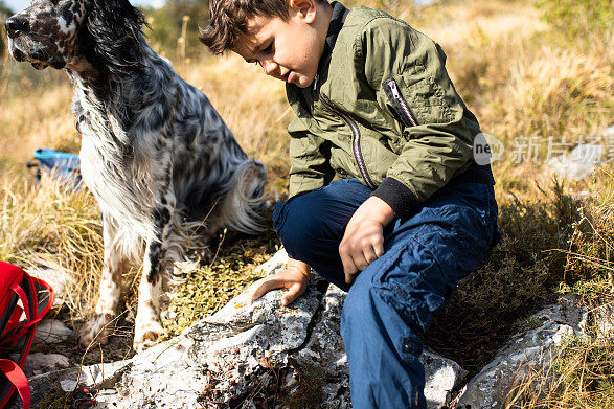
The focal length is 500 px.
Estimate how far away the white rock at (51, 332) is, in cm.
251.8
